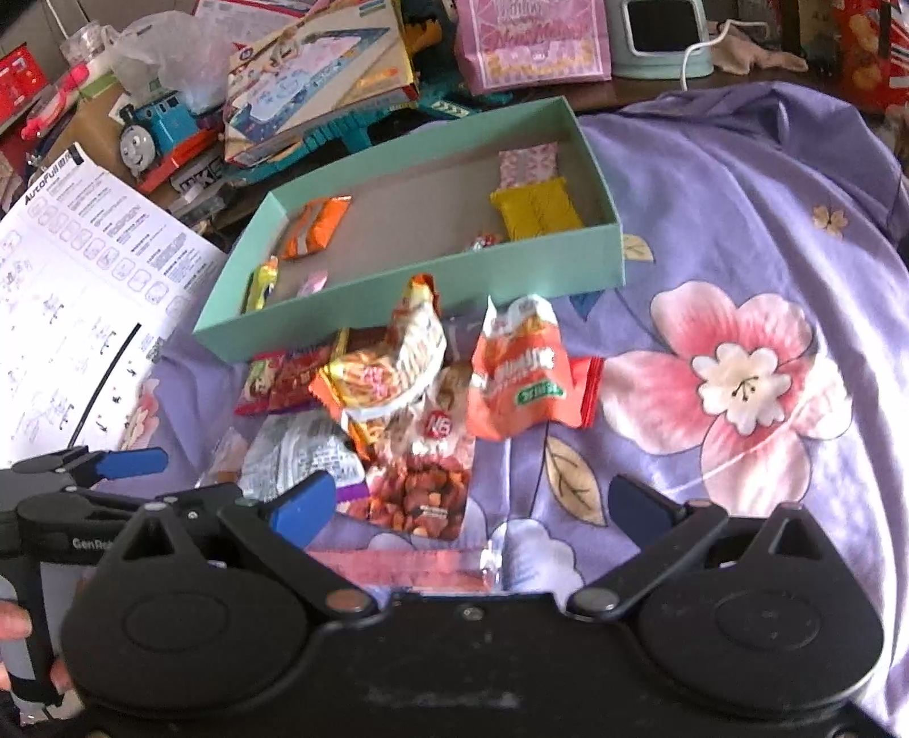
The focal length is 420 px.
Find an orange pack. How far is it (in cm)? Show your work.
Position in the image: (520, 372)
Edges: (471, 363), (599, 377)
Span in pixels = √((599 - 471)² + (377 - 363)²) = 129 px
Physical span ≈ 7.9 cm
Depth = focal length · physical span / span in pixels = 420 · 7.9 / 129 = 25.7 cm
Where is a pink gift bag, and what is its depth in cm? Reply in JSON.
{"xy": [534, 40], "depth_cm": 43.3}
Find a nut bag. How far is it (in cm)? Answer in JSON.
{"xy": [423, 483], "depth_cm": 25.0}
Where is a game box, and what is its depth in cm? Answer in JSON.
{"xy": [319, 62], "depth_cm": 47.3}
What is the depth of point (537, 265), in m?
0.28
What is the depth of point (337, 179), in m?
0.47
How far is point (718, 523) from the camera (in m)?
0.07
